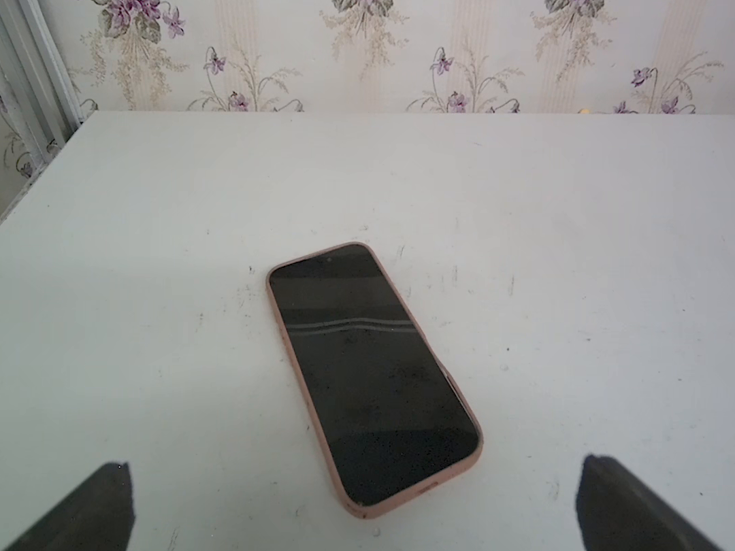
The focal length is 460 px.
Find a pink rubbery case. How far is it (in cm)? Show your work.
Location: (371, 381)
Opposite edges: (307, 257), (425, 491)
Size in the image = sqrt((425 - 307)^2 + (491 - 257)^2) = 262 px
Actual size: about 14.7 cm
Depth = focal length * actual size / size in the image = 460 * 14.7 / 262 = 25.8 cm
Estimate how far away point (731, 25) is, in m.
0.479
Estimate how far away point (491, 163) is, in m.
0.409
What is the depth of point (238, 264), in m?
0.317
